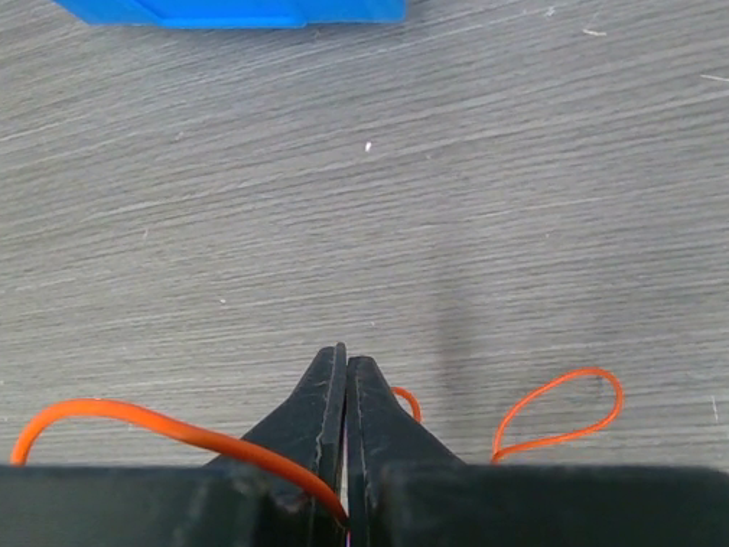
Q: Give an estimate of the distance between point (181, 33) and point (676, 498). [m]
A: ~0.312 m.
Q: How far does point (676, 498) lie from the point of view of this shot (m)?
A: ~0.034 m.
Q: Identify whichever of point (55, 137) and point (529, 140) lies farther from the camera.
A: Point (55, 137).
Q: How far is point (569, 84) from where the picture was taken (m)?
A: ~0.239 m.
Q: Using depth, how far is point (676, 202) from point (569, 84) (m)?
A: ~0.059 m.
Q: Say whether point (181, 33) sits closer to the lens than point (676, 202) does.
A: No.
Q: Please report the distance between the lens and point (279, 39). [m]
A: ~0.282 m.
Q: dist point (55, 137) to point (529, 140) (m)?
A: ~0.234 m.
